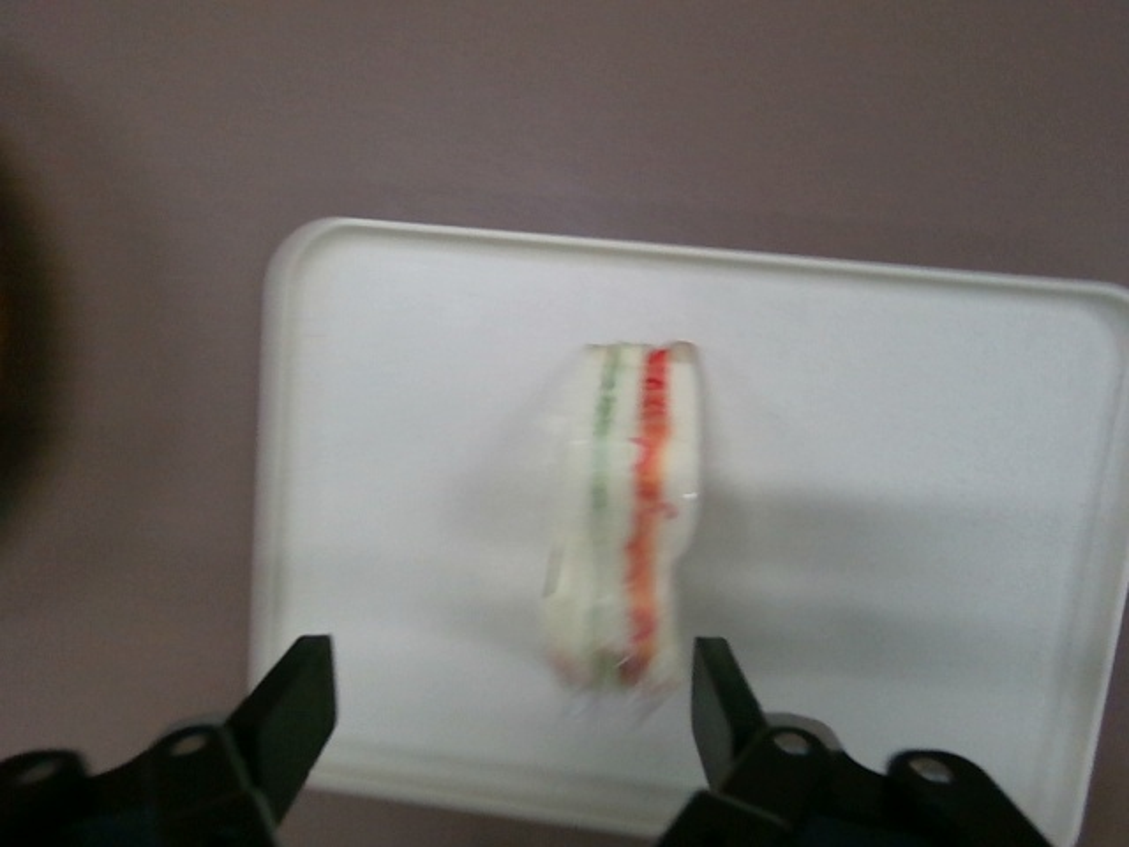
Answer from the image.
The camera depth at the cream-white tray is 31.4 cm.
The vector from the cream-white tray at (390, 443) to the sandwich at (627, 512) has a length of 12.1 cm.
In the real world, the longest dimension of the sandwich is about 13.9 cm.
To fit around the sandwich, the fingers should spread 5.7 cm.
